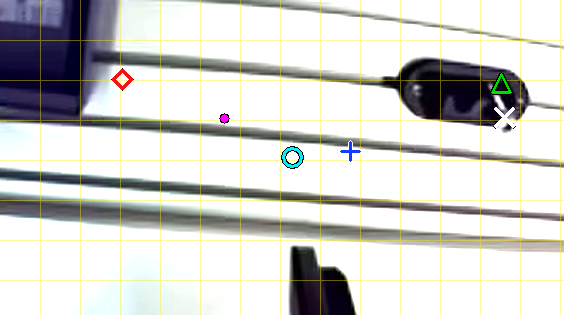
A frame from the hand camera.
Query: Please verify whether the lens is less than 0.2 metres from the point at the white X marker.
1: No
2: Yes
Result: 1
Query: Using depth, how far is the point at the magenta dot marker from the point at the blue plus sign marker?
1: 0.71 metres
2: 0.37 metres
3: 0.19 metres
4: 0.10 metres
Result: 4
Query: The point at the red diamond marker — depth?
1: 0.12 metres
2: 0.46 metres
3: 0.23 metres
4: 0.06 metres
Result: 2
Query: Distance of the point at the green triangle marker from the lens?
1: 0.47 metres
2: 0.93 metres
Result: 1
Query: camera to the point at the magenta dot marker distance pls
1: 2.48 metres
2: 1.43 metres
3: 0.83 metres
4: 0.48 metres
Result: 4
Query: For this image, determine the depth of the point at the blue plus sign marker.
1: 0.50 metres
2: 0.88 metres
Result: 1
